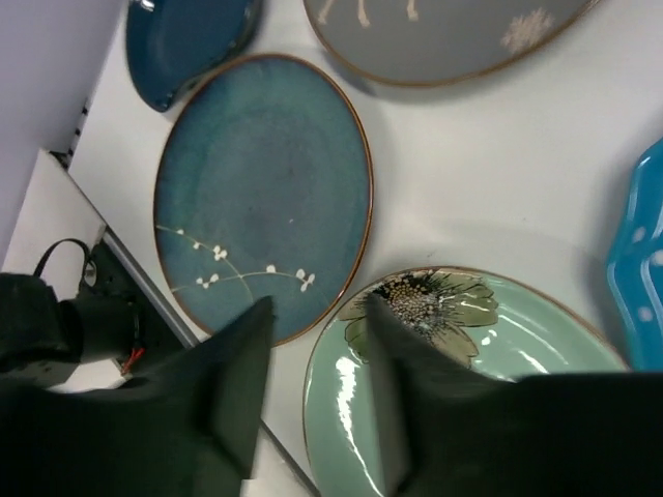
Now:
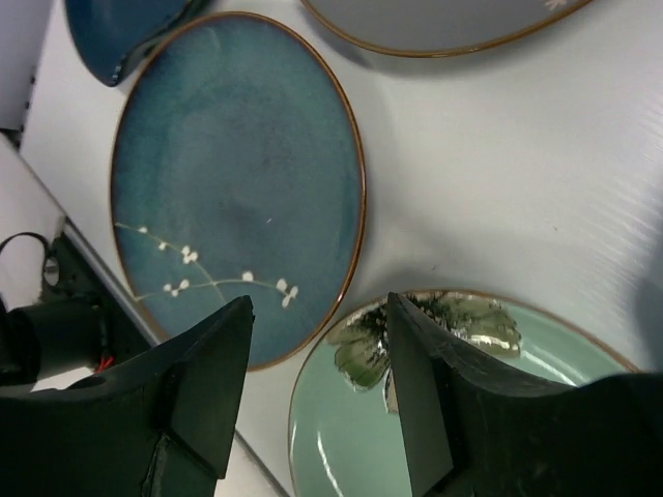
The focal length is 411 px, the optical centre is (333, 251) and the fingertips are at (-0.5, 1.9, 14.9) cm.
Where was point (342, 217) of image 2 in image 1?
[353, 215]
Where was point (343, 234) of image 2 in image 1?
[353, 229]
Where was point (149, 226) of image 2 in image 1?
[186, 228]
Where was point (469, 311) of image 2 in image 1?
[456, 285]
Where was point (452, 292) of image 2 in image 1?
[442, 269]
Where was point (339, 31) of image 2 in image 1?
[354, 68]
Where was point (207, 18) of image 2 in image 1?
[247, 58]
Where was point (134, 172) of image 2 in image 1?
[175, 183]
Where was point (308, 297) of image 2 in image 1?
[323, 282]
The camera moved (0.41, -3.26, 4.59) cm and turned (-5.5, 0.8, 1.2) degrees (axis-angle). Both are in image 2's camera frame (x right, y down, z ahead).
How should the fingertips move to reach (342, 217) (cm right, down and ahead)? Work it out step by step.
In image 1: (353, 215)
Lens distortion: small
Corrected for the turn = (353, 215) rotated by (5.5, -0.8, -1.2) degrees = (346, 174)
Shift in y = 174 − 217 = -43 px
Pixels from centre = 174 − 251 = -77 px
Depth = (focal length × move down − pixels from centre × move ahead) ÷ shift = (411 × (-3.26) − (-77) × 4.59) ÷ (-43) = (-1339.86 − (-353.43)) ÷ (-43) = -986.43 ÷ (-43) = 22.9 cm
Right of the camera = (x − centre x) × depth ÷ focal length = (342 − 333) × 22.9 ÷ 411 = 0.5 cm
Down from the camera = (y − centre y) × depth ÷ focal length = (217 − 251) × 22.9 ÷ 411 = -1.9 cm
From the fingertips = (right, down, depth) − fingertips = (0.5, -1.9, 22.9) − (-0.5, 1.9, 14.9) = (1.0, -3.8, 8.0) cm
Between the fingers? no
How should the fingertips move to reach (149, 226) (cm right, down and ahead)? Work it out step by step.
In image 1: (186, 228)
Lens distortion: small
Corrected for the turn = (186, 228) rotated by (5.5, -0.8, -1.2) degrees = (177, 191)
Shift in y = 191 − 226 = -35 px
Pixels from centre = 191 − 251 = -60 px
Depth = (focal length × move down − pixels from centre × move ahead) ÷ shift = (411 × (-3.26) − (-60) × 4.59) ÷ (-35) = (-1339.86 − (-275.4)) ÷ (-35) = -1064.46 ÷ (-35) = 30.4 cm
Right of the camera = (x − centre x) × depth ÷ focal length = (149 − 333) × 30.4 ÷ 411 = -13.6 cm
Down from the camera = (y − centre y) × depth ÷ focal length = (226 − 251) × 30.4 ÷ 411 = -1.8 cm
From the fingertips = (right, down, depth) − fingertips = (-13.6, -1.8, 30.4) − (-0.5, 1.9, 14.9) = (-13.1, -3.7, 15.5) cm
Between the fingers? no
